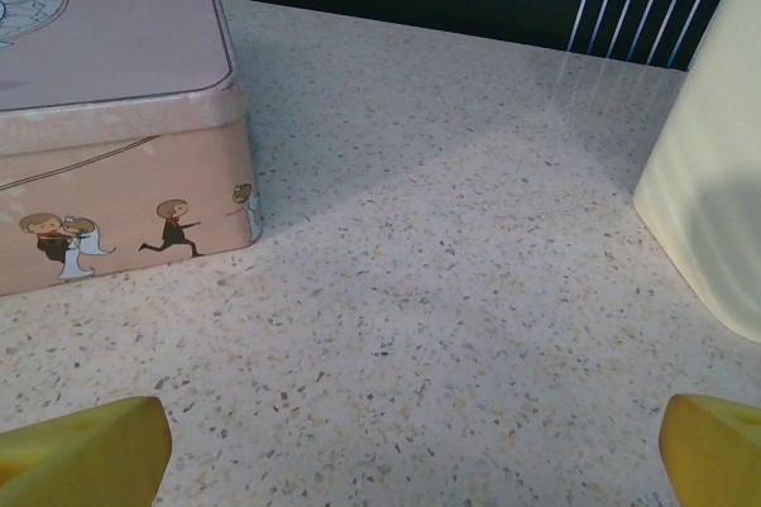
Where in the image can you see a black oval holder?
I don't see a black oval holder.

